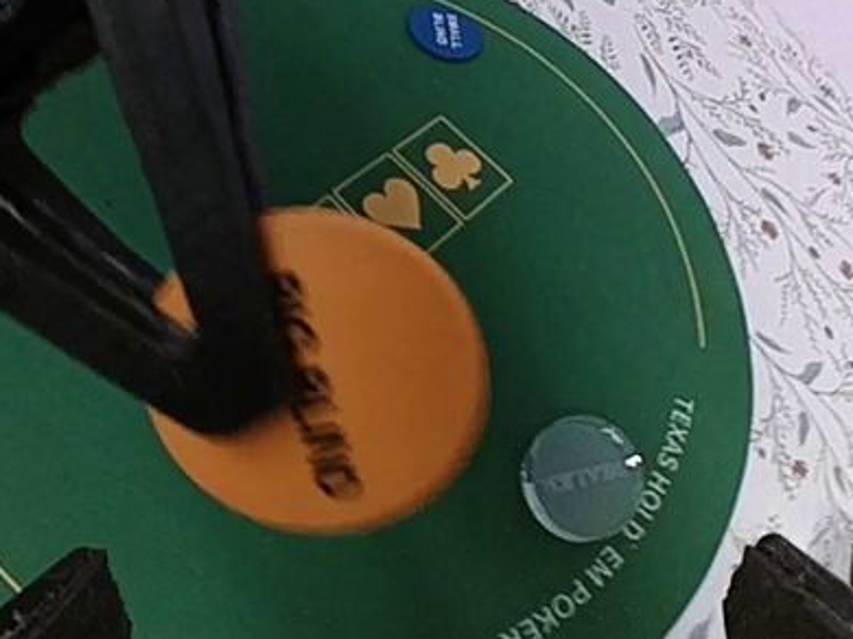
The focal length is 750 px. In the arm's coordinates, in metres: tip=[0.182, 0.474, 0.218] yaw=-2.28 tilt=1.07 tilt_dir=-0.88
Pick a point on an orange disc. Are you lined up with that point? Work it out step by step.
Orange disc: pixel (348, 392)
Spot straight below the gripper: (277, 636)
Gap right in the picture: about -0.012 m (measured in the arm's xy plane; from this camera angle, the point appears right of the landing spot)
Gap up in the picture: about 0.026 m
Picture right, in the arm's axes = (cos(yaw), sin(yaw)) = (cos(-2.28), sin(-2.28)) = (-0.651, -0.759)
Picture up, in the arm's axes = (-sin(yaw), cos(yaw)) = (0.759, -0.651)
Move = gap right * picture right + gap up * picture up = -0.012 * (-0.651, -0.759) + 0.026 * (0.759, -0.651) = (0.028, -0.008) m
Target = tip + move = (0.182, 0.474) + (0.028, -0.008) = (0.210, 0.466) m
Length of the move = sqrt(0.028^2 + (-0.008)^2) = 0.029 m
Lined up (within 0.02 m)? 0.029 >= 0.02, so no
